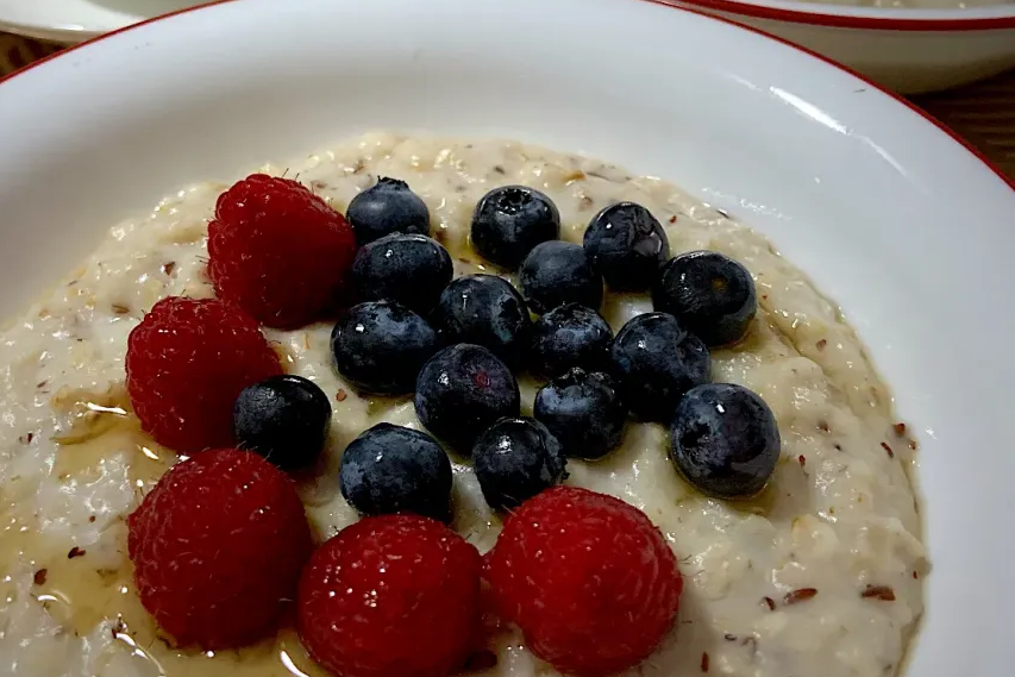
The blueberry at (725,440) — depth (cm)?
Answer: 21.4 cm
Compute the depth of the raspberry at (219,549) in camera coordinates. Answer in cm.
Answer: 20.1 cm
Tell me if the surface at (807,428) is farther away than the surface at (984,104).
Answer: No
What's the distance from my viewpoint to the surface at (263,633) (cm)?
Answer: 20.8 cm
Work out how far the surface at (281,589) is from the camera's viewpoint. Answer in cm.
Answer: 20.7 cm
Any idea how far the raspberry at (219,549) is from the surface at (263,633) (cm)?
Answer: 1.5 cm
